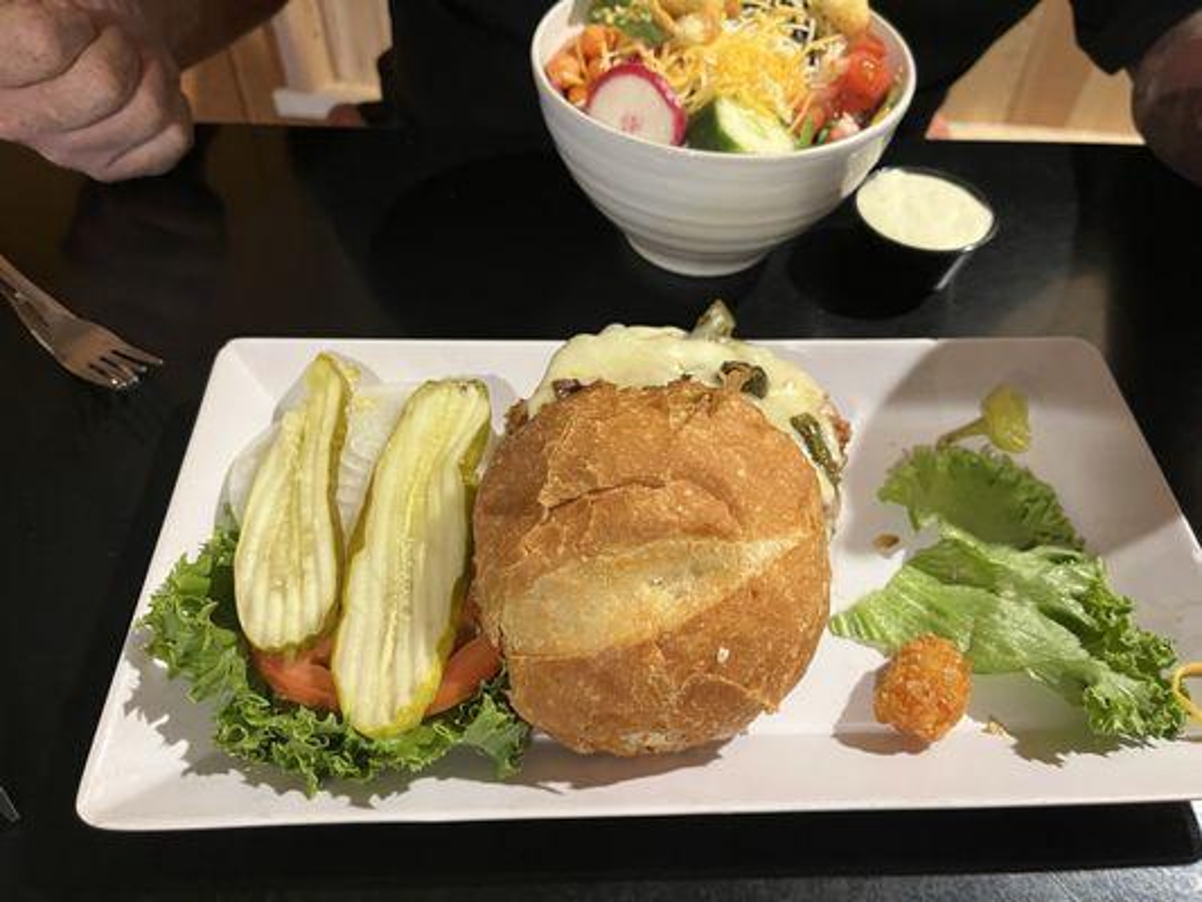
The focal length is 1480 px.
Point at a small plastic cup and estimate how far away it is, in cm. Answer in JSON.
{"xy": [916, 258], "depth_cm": 61.1}
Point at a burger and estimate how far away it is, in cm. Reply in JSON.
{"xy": [657, 537], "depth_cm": 45.0}
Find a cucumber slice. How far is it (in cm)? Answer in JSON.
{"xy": [411, 558], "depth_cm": 49.7}
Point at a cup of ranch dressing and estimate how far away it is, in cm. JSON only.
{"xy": [921, 226], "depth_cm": 62.5}
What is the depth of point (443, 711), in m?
0.475
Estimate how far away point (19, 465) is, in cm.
55.2
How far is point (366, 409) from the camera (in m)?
0.551
